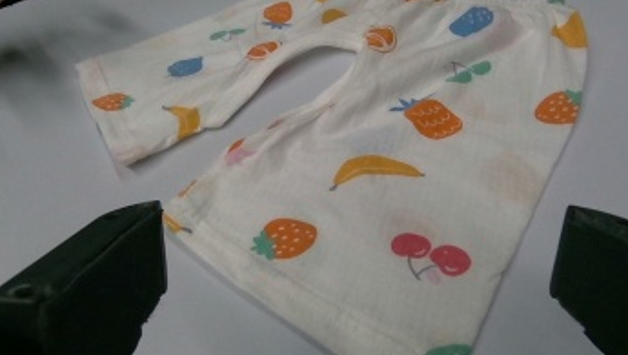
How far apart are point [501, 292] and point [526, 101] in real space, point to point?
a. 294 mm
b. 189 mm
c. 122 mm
c. 122 mm
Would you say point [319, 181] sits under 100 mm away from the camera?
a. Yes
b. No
b. No
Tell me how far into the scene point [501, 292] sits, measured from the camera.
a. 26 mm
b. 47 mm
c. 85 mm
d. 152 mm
d. 152 mm
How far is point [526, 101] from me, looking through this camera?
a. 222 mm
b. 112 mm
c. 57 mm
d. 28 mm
a. 222 mm
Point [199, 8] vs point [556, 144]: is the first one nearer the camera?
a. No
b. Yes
a. No
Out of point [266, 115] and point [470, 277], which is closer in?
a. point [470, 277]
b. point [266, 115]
a. point [470, 277]
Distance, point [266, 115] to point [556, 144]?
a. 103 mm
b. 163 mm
b. 163 mm
